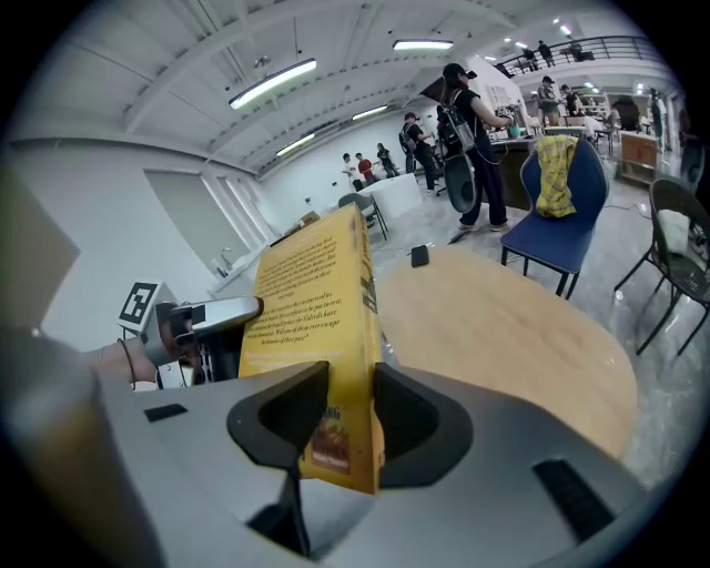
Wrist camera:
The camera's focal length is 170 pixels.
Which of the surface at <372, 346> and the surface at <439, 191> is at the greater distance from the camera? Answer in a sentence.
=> In terms of distance to the camera, between the surface at <372, 346> and the surface at <439, 191> the larger belongs to the surface at <439, 191>.
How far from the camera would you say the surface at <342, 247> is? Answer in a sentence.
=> Measured from the camera, the surface at <342, 247> is 144 millimetres away.
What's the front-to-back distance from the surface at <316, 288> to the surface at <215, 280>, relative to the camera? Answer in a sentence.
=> Compared with the surface at <316, 288>, the surface at <215, 280> is farther from the lens by 1403 millimetres.
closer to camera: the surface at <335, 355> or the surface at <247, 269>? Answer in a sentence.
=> Of the surface at <335, 355> and the surface at <247, 269>, the camera is closer to the surface at <335, 355>.
